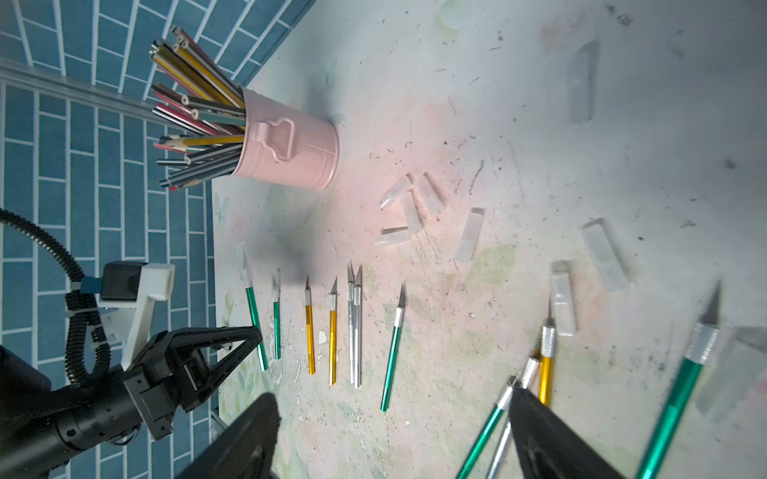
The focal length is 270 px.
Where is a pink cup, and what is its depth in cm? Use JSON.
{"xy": [289, 155], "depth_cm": 30.9}
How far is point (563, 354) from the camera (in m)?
0.193
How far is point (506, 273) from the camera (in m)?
0.219
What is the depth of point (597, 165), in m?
0.180
